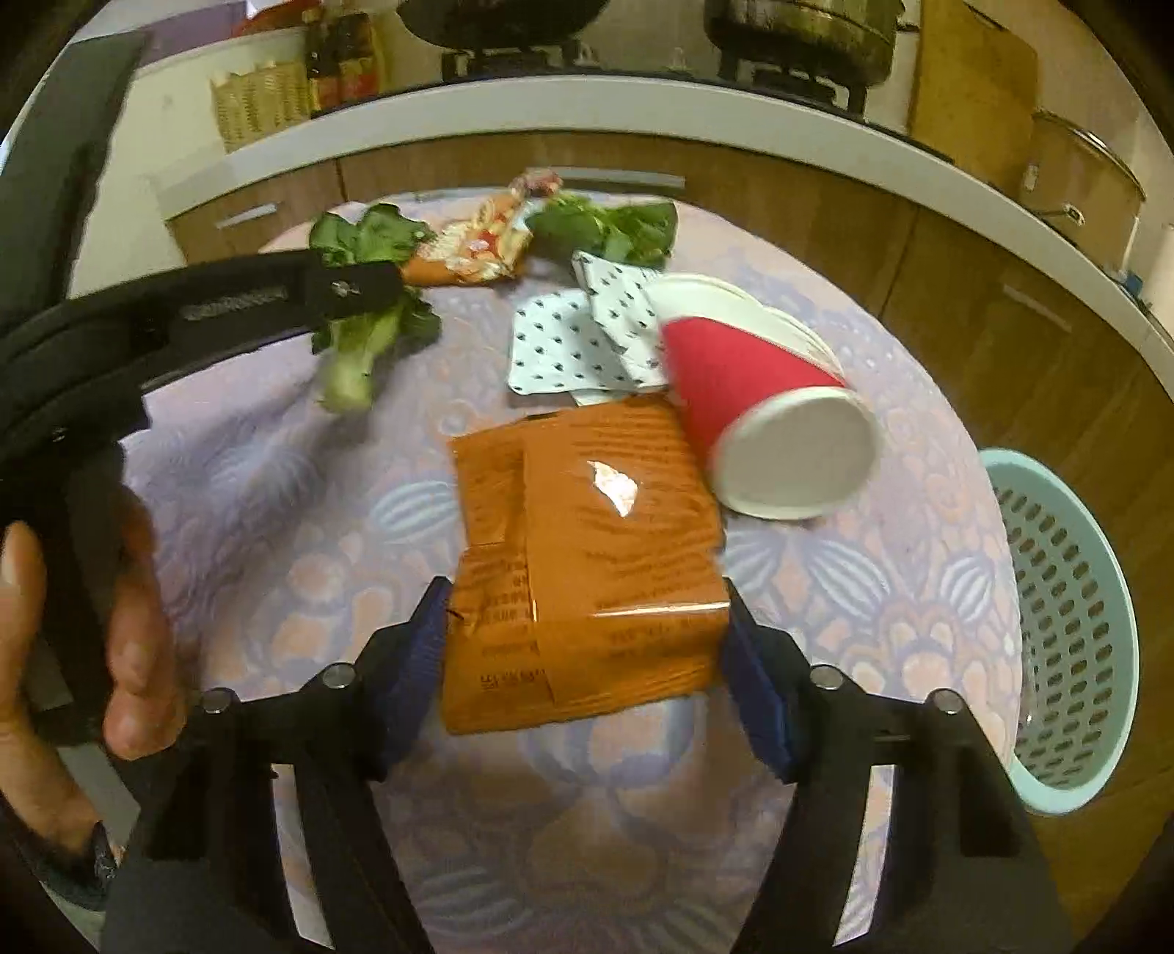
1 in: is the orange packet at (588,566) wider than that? Yes
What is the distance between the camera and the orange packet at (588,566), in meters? 0.104
